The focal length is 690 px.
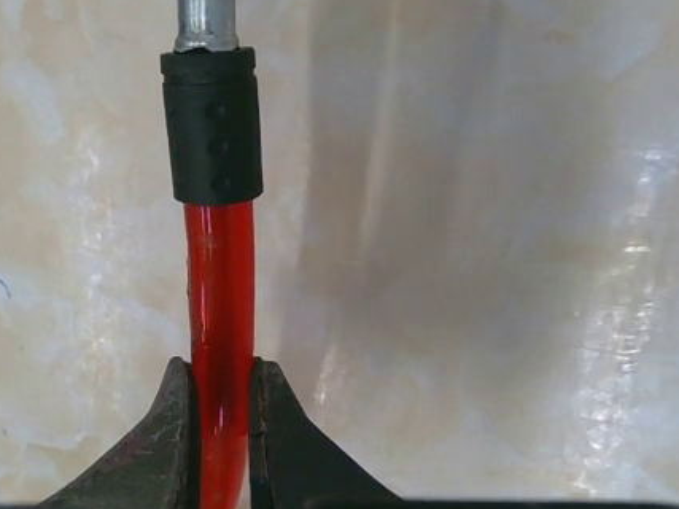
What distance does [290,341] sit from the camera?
0.582ft

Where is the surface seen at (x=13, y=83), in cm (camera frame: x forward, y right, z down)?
(18.1, -8.9, -4.7)

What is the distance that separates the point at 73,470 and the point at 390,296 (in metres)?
0.118

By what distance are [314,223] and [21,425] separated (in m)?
0.120

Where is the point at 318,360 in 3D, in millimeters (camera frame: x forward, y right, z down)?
(177, -6, 27)

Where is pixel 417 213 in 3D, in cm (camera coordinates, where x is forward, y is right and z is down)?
(16.2, 1.7, -0.9)

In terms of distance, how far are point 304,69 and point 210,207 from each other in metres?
0.056

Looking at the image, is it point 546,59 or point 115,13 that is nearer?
point 546,59

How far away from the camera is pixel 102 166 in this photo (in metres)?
0.179

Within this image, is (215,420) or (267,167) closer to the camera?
(215,420)

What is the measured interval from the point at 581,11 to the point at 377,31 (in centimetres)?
4.1

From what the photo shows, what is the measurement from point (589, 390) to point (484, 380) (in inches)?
0.90

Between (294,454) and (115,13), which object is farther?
(115,13)

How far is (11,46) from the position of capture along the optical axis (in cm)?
17.8

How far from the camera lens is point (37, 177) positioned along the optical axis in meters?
0.185

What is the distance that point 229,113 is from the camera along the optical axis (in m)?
0.114

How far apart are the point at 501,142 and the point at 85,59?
0.348ft

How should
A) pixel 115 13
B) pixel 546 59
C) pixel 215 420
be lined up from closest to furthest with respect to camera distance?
pixel 215 420 → pixel 546 59 → pixel 115 13

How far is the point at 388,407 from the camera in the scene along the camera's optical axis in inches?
6.88

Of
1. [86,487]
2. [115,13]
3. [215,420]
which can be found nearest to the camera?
[86,487]

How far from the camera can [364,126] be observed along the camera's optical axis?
0.527 ft

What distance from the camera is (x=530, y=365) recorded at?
0.164 m

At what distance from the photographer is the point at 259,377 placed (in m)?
0.126
